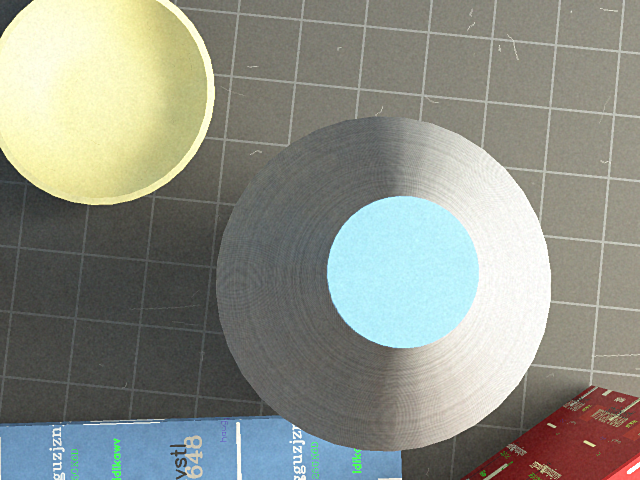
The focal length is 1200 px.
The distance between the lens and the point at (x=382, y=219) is two hundred thirty-eight millimetres.
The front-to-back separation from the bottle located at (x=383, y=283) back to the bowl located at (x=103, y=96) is three hundred twelve millimetres.
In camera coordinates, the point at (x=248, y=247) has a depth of three hundred one millimetres.
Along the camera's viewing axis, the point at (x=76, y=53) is five hundred fifty-one millimetres out.
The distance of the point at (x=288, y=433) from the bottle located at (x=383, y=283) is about three hundred one millimetres.
